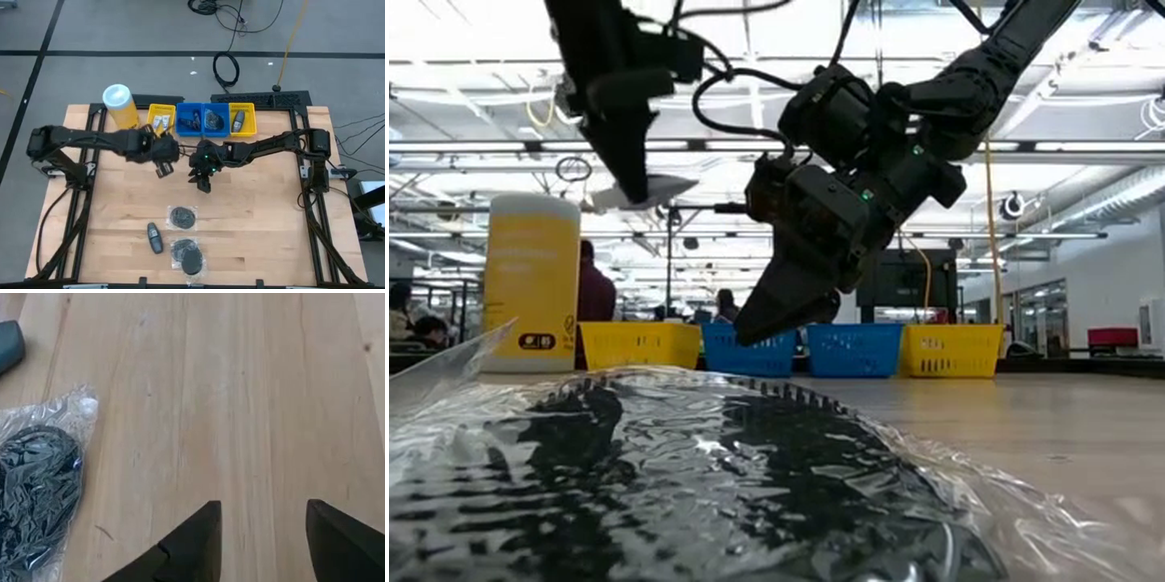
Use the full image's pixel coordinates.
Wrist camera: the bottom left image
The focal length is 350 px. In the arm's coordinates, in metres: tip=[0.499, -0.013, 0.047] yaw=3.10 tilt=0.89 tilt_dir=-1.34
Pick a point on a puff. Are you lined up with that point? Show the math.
Puff: pixel (13, 506)
Where the gripper would land if lowered straight down: (285, 543)
Gap right in the image ≈ -0.147 m
Gap up in the image ≈ 0.030 m
Image right, in the arm's axes = (cos(yaw), sin(yaw)) = (cos(3.10), sin(3.10)) = (-0.999, 0.042)
Image up, in the arm's axes = (-sin(yaw), cos(yaw)) = (-0.042, -0.999)
Move = gap right × image right + gap up × image up = -0.147 × (-0.999, 0.042) + 0.030 × (-0.042, -0.999) = (0.146, -0.036) m
Goal = tip + move = (0.499, -0.013) + (0.146, -0.036) = (0.645, -0.049) m
Distance to move = √(0.146² + (-0.036)²) = 0.150 m
Lined up (within 0.02 m)? 0.150 ≥ 0.02, so no
